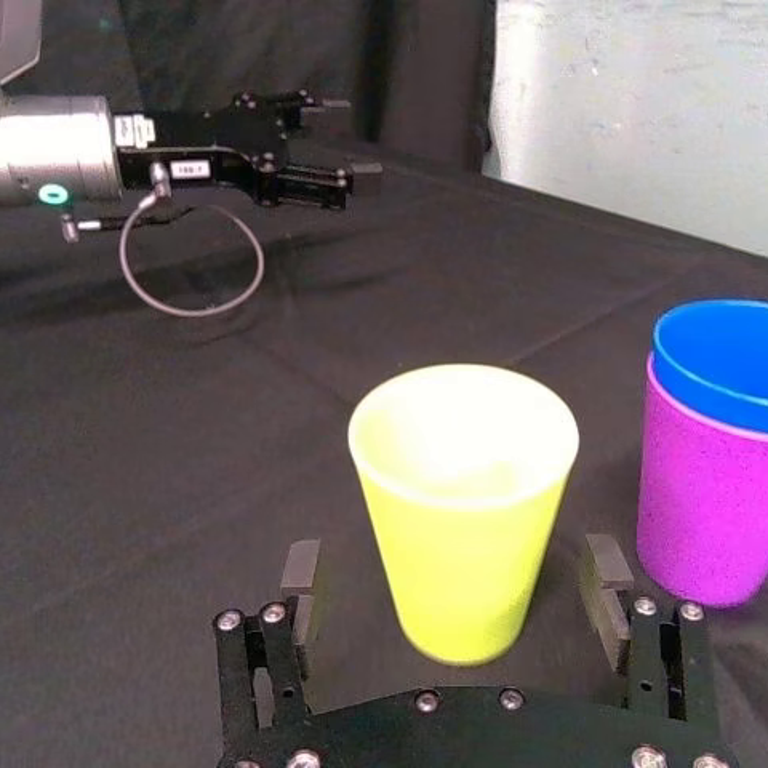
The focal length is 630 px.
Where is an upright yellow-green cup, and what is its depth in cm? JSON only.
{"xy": [463, 512], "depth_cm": 15.1}
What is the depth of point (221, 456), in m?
0.300
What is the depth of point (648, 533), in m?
0.223
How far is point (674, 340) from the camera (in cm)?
20.6
